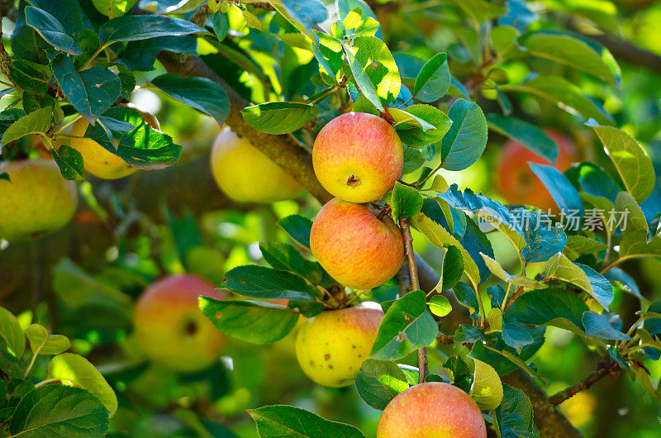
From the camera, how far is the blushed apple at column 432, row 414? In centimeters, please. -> Approx. 64.4 centimeters.
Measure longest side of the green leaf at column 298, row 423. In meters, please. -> Approx. 0.083 meters.
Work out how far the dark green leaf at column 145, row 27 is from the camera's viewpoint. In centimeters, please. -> Approx. 71.5 centimeters.
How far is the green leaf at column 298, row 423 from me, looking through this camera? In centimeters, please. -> Approx. 67.6 centimeters.
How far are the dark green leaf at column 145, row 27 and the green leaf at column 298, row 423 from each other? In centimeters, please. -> Approx. 31.5 centimeters.
